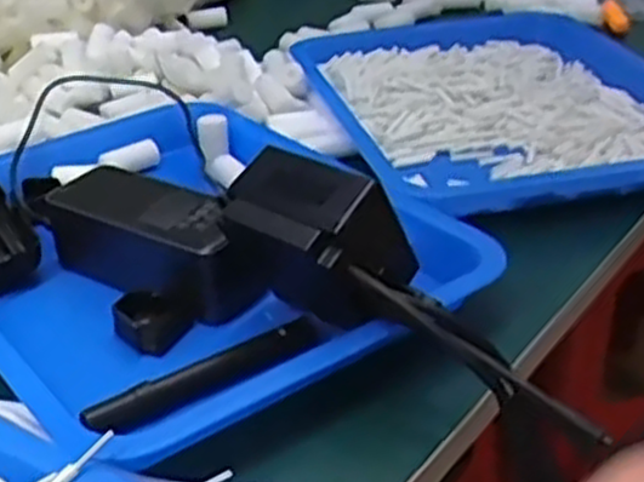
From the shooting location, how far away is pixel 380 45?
85.0 centimetres

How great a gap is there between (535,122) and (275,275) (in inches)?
13.25

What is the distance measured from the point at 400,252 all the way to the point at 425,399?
0.073 metres

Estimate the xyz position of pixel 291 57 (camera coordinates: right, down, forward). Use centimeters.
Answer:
(-2.6, -15.7, 80.2)

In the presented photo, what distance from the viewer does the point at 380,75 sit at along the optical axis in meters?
0.782

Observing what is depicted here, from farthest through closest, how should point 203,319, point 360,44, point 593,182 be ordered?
point 360,44 → point 593,182 → point 203,319

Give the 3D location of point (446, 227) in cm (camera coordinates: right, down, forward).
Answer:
(7.1, -0.8, 54.2)

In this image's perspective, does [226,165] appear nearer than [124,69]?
Yes

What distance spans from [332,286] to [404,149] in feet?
0.871

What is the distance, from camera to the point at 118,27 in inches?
33.94

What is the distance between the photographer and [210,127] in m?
0.650

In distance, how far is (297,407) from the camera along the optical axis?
1.602 ft

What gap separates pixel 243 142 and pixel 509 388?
1.019 feet

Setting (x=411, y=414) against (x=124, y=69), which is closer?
(x=411, y=414)

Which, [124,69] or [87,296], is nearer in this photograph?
[87,296]

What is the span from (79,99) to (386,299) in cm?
41.4

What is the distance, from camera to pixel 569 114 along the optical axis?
28.78 inches

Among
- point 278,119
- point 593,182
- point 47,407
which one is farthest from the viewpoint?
point 278,119

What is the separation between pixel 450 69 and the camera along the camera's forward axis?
2.582ft

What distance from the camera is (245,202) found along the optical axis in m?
0.456

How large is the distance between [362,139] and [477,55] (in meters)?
0.222

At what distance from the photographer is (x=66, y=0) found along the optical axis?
0.796m

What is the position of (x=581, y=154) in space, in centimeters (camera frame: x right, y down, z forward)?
(18.0, -6.0, 66.6)
